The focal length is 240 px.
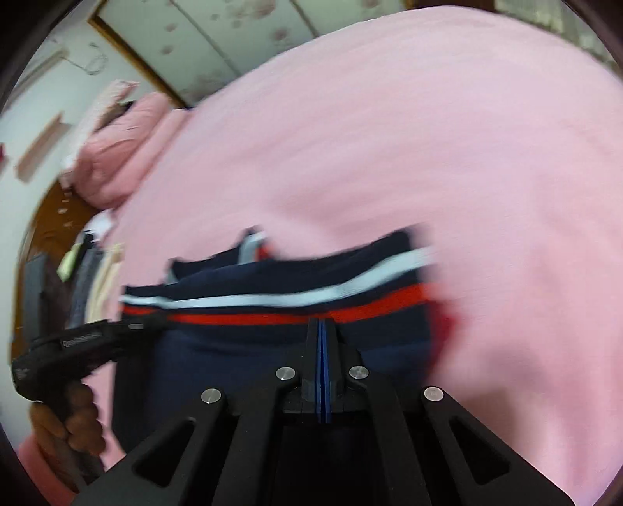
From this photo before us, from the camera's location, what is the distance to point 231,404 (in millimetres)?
62

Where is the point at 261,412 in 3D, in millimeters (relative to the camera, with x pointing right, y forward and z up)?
(-15, 56, -42)

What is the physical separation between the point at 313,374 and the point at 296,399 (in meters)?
0.01

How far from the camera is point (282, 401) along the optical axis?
0.214 ft

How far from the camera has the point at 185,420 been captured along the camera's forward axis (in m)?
0.05

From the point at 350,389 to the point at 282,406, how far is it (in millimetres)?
23

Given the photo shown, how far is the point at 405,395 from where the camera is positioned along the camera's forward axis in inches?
2.56

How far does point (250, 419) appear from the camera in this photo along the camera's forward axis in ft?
0.18

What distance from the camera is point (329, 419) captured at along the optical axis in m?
0.06

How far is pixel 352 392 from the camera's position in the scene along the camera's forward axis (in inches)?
2.71

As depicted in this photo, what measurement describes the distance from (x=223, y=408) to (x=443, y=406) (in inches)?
2.63

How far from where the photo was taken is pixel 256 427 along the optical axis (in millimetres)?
51

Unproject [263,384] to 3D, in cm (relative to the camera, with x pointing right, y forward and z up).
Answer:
(-1.7, 6.9, -3.9)

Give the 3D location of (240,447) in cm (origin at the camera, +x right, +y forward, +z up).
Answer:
(-1.9, 4.5, -4.6)

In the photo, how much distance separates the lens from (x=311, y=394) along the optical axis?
0.07 metres

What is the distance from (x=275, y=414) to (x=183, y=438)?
30 mm
